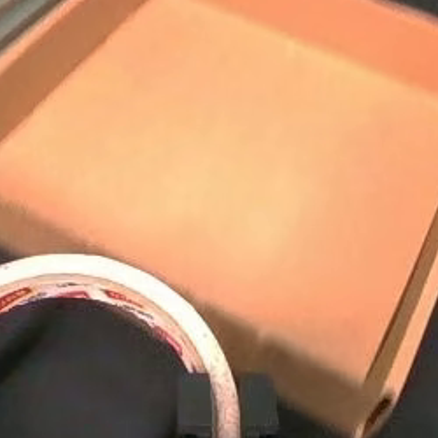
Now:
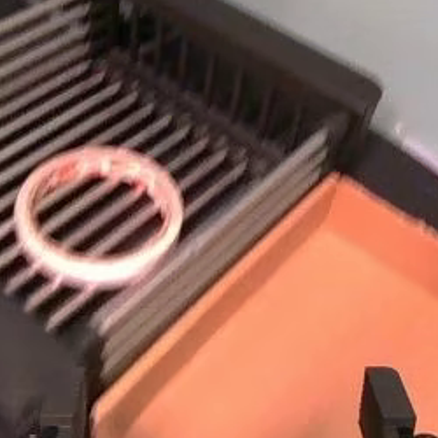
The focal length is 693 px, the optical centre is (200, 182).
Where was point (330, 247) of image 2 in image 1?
[174, 3]
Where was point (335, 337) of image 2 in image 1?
[184, 77]
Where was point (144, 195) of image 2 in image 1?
out of view
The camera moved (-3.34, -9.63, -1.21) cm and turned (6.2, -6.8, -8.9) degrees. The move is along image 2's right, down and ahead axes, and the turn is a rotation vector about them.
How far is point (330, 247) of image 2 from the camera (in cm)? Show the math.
In image 1: (174, 3)
Lens distortion: small
Corrected for the turn = (174, 3) rotated by (-6.2, 6.8, 8.9) degrees = (278, 85)
Disparity in y = 85 - 247 = -162 px
Pixels from centre = 85 - 182 = -97 px
Depth = (focal length * move down - pixels from centre * move ahead) / disparity = (693 * (-9.63) - (-97) * (-1.21)) / (-162) = (-6673.59 - 117.37) / (-162) = -6790.96 / (-162) = 41.9 cm
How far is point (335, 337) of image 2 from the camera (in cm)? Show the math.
In image 1: (184, 77)
Lens distortion: small
Corrected for the turn = (184, 77) rotated by (-6.2, 6.8, 8.9) degrees = (277, 157)
Disparity in y = 157 - 337 = -180 px
Pixels from centre = 157 - 182 = -25 px
Depth = (focal length * move down - pixels from centre * move ahead) / disparity = (693 * (-9.63) - (-25) * (-1.21)) / (-180) = (-6673.59 - 30.25) / (-180) = -6703.84 / (-180) = 37.2 cm
